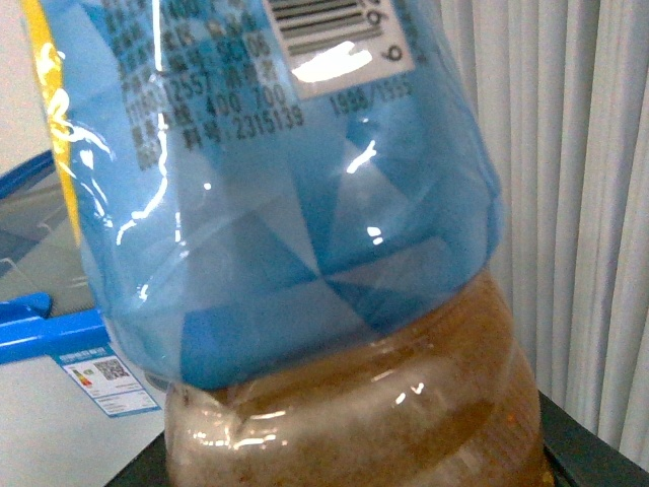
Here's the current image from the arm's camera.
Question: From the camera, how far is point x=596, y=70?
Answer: about 0.387 metres

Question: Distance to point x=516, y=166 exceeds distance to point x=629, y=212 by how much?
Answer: about 0.163 metres

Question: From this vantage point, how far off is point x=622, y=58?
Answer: about 0.361 metres

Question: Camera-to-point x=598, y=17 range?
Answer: about 0.367 metres

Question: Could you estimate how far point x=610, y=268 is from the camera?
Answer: about 0.457 metres

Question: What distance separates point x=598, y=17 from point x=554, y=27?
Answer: about 0.053 metres

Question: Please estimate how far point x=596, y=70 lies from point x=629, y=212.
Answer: about 0.146 metres

